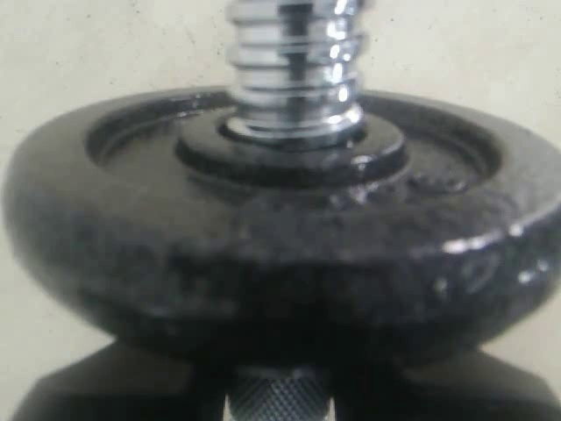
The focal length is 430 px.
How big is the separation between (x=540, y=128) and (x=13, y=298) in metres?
0.27

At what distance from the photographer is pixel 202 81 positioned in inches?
8.11

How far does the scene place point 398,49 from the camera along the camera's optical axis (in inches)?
8.53

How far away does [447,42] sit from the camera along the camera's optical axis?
0.718 feet

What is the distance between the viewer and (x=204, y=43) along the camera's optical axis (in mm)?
207

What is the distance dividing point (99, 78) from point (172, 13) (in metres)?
0.05

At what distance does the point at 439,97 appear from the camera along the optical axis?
0.22 m

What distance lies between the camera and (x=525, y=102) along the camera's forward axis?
221 millimetres

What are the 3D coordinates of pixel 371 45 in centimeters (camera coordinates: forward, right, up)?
(21.6, 4.6, 7.3)

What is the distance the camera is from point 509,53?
0.727ft

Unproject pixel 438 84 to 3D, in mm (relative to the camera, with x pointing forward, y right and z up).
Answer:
(218, 80, 53)

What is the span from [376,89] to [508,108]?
0.07 metres

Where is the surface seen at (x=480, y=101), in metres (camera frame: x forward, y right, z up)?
(0.219, 0.102, 0.045)

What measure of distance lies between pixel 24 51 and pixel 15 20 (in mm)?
15

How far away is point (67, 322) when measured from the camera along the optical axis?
19.8 centimetres

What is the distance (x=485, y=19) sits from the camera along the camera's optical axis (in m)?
0.22

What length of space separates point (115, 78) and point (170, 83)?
0.03 m

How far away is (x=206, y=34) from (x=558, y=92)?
7.09 inches
